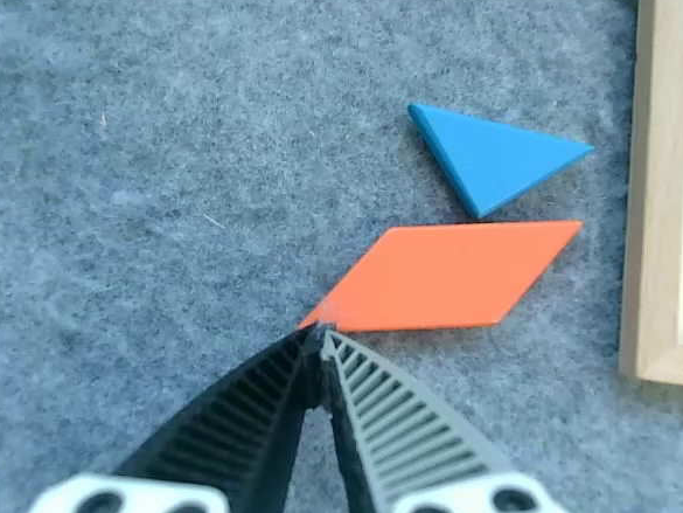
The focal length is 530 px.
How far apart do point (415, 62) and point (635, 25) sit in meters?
0.061

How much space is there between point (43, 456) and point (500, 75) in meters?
0.153

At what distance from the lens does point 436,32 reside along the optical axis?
0.143 m

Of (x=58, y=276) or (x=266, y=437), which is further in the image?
(x=58, y=276)

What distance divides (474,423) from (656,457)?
0.046 metres

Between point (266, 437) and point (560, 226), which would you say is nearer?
point (266, 437)

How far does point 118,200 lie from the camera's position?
0.138m

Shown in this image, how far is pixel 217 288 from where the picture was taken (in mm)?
136

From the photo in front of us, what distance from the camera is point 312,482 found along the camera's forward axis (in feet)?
0.431

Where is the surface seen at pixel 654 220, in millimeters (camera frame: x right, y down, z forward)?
(76, -9, 129)

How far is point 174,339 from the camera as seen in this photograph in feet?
0.443

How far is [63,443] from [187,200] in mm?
68

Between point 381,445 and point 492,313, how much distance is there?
5.3 centimetres

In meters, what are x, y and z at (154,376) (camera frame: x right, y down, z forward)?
(-0.047, 0.030, 0.134)

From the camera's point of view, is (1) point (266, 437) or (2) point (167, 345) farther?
(2) point (167, 345)

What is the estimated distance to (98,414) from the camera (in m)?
0.133

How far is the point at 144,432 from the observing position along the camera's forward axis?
133mm

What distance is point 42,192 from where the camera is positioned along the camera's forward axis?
0.138m

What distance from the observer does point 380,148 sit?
0.140 meters

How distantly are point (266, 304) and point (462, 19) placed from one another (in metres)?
0.093

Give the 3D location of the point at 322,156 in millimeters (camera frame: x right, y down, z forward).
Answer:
(-5, -27, 139)
